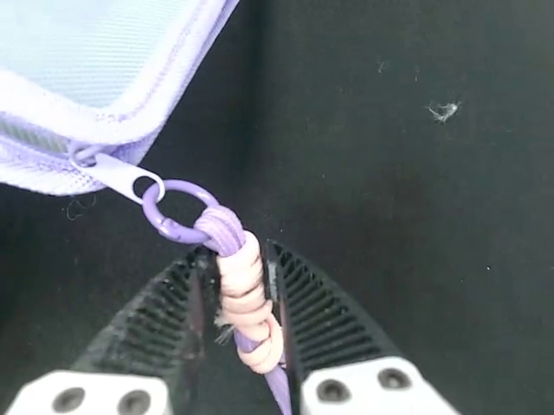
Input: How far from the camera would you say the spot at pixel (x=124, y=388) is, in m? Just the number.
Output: 0.072
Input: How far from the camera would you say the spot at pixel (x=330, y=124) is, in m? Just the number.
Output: 0.239
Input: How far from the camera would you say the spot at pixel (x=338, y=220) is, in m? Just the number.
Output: 0.232
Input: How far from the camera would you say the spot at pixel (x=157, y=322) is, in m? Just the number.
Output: 0.093
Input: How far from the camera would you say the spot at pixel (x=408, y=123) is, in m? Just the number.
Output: 0.254
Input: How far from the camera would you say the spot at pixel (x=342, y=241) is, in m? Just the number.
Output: 0.231
